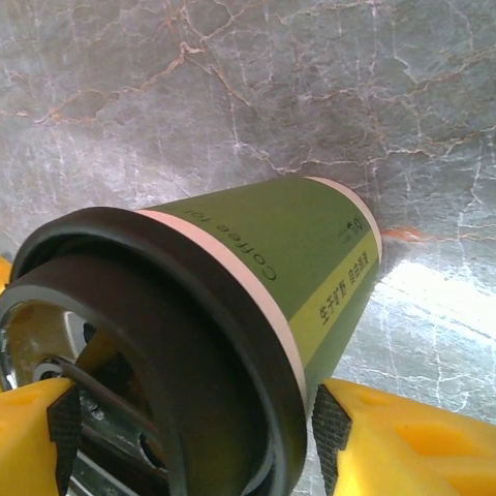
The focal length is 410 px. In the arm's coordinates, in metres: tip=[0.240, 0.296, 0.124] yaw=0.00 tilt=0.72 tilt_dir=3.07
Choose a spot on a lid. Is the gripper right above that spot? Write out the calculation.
Lid: pixel (172, 342)
Going straight down, the gripper lands at: (196, 396)
Offset right in the picture ≈ 0.004 m
Offset up in the picture ≈ 0.023 m
Picture right, in the arm's axes = (cos(yaw), sin(yaw)) = (cos(0.00), sin(0.00)) = (1.000, 0.000)
Picture up, in the arm's axes = (-sin(yaw), cos(yaw)) = (0.000, 1.000)
Move = offset right × picture right + offset up × picture up = 0.004 × (1.000, 0.000) + 0.023 × (0.000, 1.000) = (0.004, 0.023) m
Goal = tip + move = (0.240, 0.296) + (0.004, 0.023) = (0.244, 0.319) m
Length of the move = √(0.004² + 0.023²) = 0.023 m
Lined up (within 0.02 m)? 0.023 ≥ 0.02, so no
